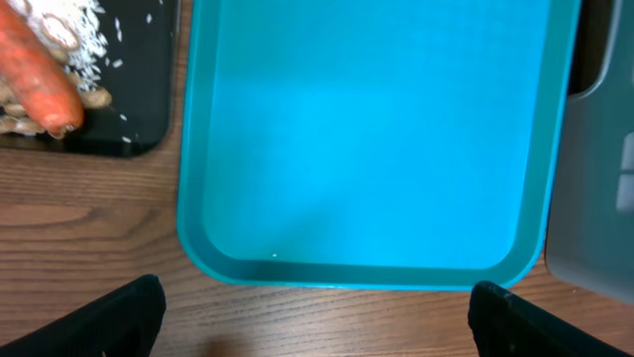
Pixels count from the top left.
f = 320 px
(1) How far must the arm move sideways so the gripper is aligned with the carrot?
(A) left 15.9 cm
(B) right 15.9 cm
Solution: A
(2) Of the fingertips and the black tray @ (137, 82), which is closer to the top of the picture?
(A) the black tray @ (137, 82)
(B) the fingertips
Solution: A
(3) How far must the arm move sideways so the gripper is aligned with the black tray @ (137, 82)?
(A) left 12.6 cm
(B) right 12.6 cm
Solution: A
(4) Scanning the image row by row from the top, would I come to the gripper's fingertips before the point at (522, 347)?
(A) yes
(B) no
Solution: A
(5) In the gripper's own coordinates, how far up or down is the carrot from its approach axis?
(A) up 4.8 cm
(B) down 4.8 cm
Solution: A
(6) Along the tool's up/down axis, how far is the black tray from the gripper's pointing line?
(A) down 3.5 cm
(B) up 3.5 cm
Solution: B
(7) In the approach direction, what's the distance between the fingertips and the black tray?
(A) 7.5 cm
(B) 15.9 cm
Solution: B
